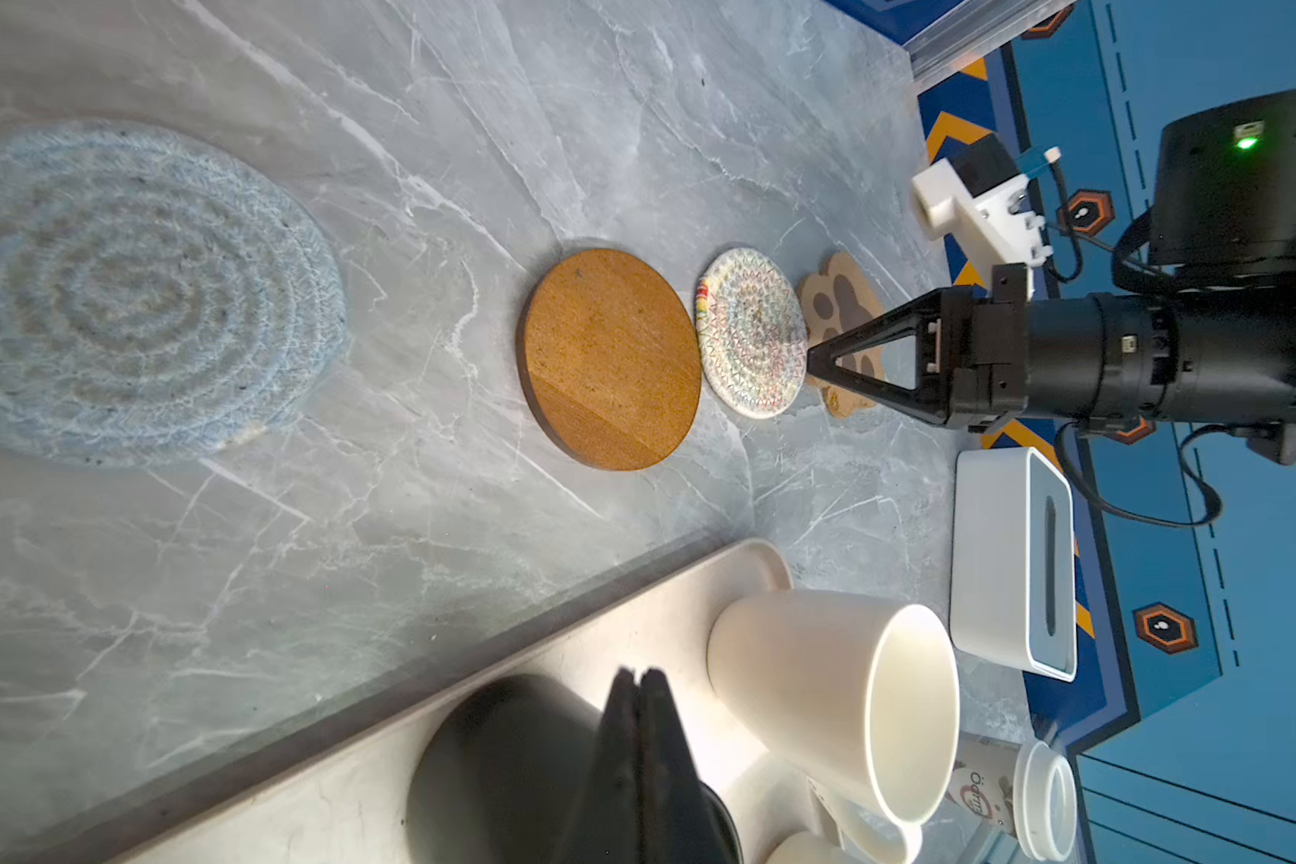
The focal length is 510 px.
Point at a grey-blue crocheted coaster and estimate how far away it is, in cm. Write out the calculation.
Position in the image: (138, 291)
Edges: (137, 123), (137, 465)
Size in the image = 465 − 123 = 342 px
Real size ≈ 10.6 cm
Distance = focal length × real size ÷ size in the image = 510 × 10.6 ÷ 342 = 15.8 cm
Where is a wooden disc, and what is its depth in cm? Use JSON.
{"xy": [605, 335], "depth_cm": 26.0}
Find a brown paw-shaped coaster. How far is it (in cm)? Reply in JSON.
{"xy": [838, 297], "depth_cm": 40.2}
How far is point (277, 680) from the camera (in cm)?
17.6
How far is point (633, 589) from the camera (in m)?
0.267
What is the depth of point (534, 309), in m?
0.238
